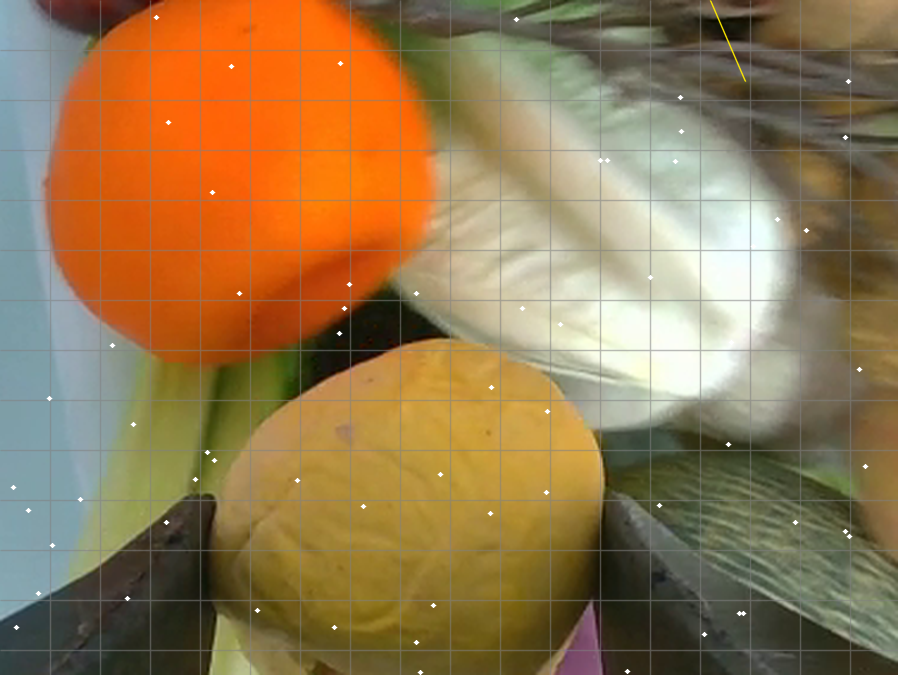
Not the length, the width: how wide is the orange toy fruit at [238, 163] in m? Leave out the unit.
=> 0.070
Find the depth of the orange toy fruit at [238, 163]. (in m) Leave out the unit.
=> 0.148
